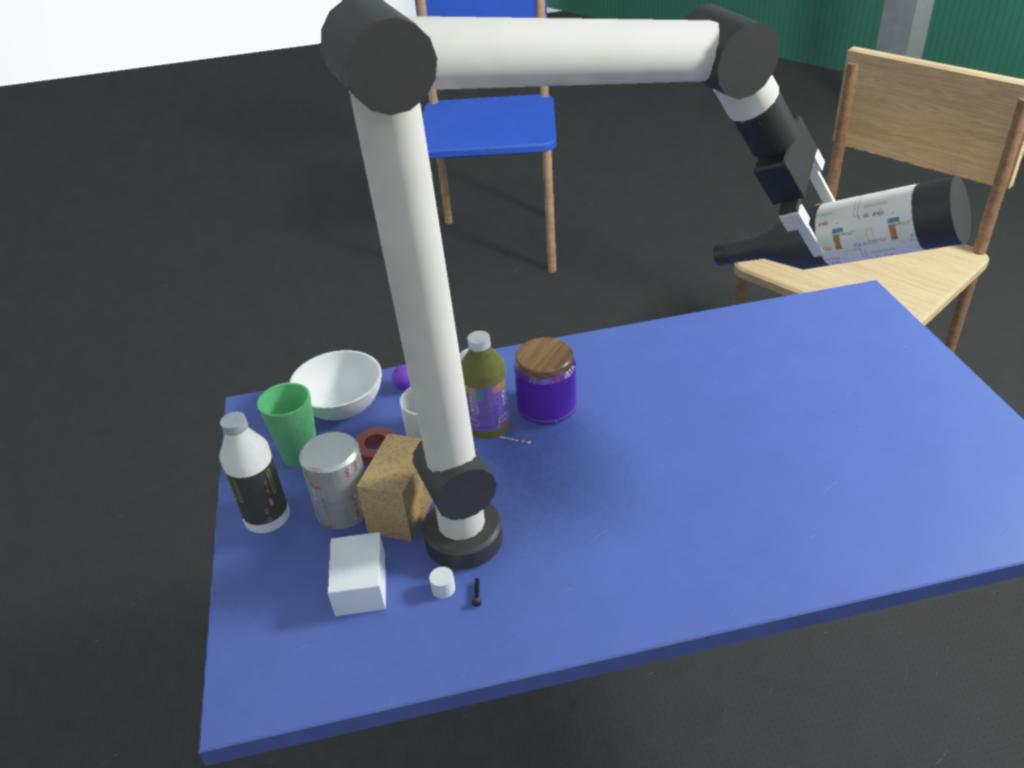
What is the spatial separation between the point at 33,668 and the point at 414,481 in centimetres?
126.0

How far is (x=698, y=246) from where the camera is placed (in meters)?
2.992

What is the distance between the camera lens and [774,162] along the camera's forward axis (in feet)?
3.120

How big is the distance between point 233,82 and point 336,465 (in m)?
4.191

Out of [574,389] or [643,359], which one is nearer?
[574,389]

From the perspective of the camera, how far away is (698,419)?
1240 millimetres

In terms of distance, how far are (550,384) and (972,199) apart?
259.2 cm

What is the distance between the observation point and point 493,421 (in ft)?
3.997

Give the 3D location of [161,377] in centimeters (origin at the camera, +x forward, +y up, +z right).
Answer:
(260.7, 2.0, -105.7)

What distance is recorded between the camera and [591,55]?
2.567ft

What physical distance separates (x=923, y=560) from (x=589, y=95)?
3.522 meters

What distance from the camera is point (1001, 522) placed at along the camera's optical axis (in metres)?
1.057

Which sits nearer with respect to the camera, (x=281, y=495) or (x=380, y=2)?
(x=380, y=2)

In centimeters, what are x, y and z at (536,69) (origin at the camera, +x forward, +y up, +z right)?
(76.2, 27.7, 2.2)

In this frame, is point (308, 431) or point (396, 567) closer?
point (396, 567)

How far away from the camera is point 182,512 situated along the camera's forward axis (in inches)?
84.94

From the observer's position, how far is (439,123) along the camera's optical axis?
9.234 ft
